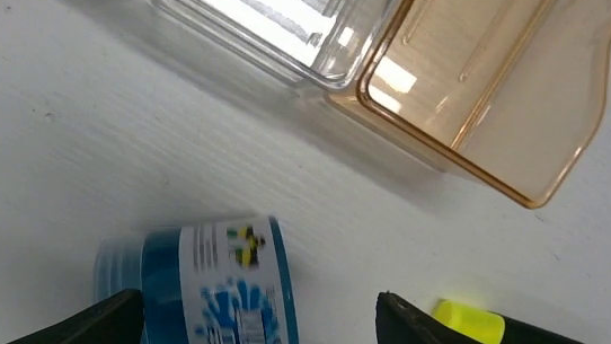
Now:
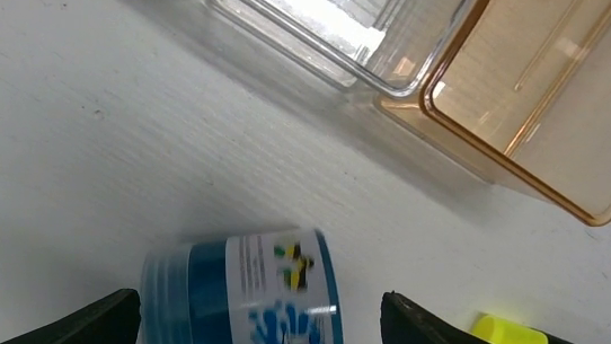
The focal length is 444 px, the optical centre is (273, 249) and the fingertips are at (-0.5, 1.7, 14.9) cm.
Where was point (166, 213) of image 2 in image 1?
[122, 211]
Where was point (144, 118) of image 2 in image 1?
[96, 119]
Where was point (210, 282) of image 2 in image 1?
[163, 268]
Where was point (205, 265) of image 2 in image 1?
[159, 253]
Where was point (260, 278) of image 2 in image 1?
[211, 261]
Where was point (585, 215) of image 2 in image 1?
[524, 199]
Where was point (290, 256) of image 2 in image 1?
[242, 236]
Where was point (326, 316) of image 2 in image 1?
[277, 297]
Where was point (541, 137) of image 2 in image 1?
[489, 124]
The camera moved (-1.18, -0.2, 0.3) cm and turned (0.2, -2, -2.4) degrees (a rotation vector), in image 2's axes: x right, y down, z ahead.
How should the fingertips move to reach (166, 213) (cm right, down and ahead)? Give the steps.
Same point in image 1: (122, 211)
Lens distortion: small
Without the rotation = (122, 211) rotated by (-0.2, 2, 2.4) degrees = (141, 207)
Shift in x = 141 − 166 = -25 px
Pixels from centre = 141 − 273 = -132 px
Depth = (focal length × move right − pixels from centre × move ahead) ÷ shift = (444 × (-1.18) − (-132) × 0.3) ÷ (-25) = (-523.92 − (-39.6)) ÷ (-25) = -484.32 ÷ (-25) = 19.4 cm
Right of the camera = (x − centre x) × depth ÷ focal length = (166 − 273) × 19.4 ÷ 444 = -4.7 cm
Down from the camera = (y − centre y) × depth ÷ focal length = (213 − 249) × 19.4 ÷ 444 = -1.6 cm
Offset = (right, down, depth) − fingertips = (-4.7, -1.6, 19.4) − (-0.5, 1.7, 14.9) = (-4.2, -3.3, 4.5) cm
Between the fingers? no
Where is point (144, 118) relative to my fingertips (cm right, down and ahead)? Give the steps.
Same point in image 1: (96, 119)
Lens distortion: small
Without the rotation = (96, 119) rotated by (-0.2, 2, 2.4) degrees = (119, 115)
Shift in x = 119 − 144 = -25 px
Pixels from centre = 119 − 273 = -154 px
Depth = (focal length × move right − pixels from centre × move ahead) ÷ shift = (444 × (-1.18) − (-154) × 0.3) ÷ (-25) = (-523.92 − (-46.2)) ÷ (-25) = -477.72 ÷ (-25) = 19.1 cm
Right of the camera = (x − centre x) × depth ÷ focal length = (144 − 273) × 19.1 ÷ 444 = -5.5 cm
Down from the camera = (y − centre y) × depth ÷ focal length = (118 − 249) × 19.1 ÷ 444 = -5.6 cm
Offset = (right, down, depth) − fingertips = (-5.5, -5.6, 19.1) − (-0.5, 1.7, 14.9) = (-5.0, -7.3, 4.2) cm
Between the fingers? no
